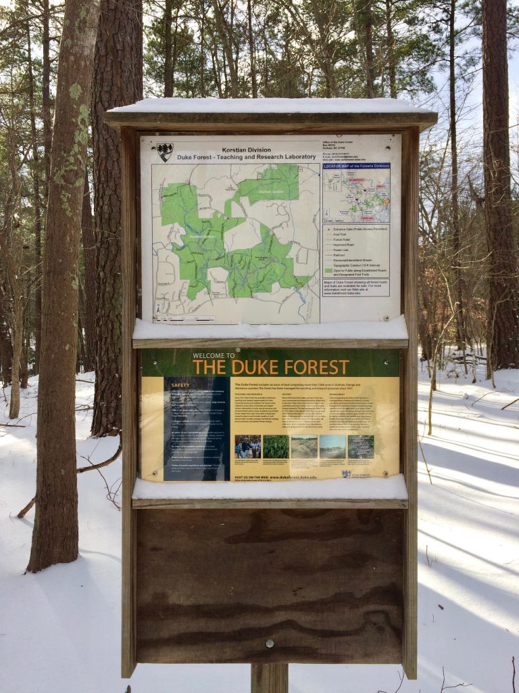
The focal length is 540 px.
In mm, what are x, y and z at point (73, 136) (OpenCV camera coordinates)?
(-1137, -1282, 3295)

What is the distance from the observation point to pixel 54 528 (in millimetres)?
3320

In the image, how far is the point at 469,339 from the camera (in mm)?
13711

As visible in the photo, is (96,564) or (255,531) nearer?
(255,531)

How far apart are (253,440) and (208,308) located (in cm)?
41

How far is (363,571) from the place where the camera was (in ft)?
5.32

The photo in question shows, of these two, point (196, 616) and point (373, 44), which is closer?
point (196, 616)

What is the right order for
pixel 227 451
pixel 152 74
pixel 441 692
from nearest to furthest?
pixel 227 451 → pixel 441 692 → pixel 152 74

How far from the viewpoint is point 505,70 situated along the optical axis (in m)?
11.1

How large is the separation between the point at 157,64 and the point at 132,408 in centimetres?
1374

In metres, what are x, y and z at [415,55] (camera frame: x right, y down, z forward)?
(4.24, -7.90, 14.69)

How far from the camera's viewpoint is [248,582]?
1.62m

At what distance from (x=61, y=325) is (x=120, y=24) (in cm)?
366

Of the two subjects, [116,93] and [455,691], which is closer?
[455,691]

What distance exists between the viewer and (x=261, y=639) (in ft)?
5.31

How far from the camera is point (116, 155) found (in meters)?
5.63

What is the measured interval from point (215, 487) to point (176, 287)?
0.60m

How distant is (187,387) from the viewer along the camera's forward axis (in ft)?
5.24

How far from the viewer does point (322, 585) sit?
1.62 meters

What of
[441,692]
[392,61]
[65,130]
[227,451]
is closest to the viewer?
[227,451]

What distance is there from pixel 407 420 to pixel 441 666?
1559mm

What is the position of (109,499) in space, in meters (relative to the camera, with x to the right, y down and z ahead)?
(-1.21, 1.23, 4.34)

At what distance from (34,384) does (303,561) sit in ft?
60.6
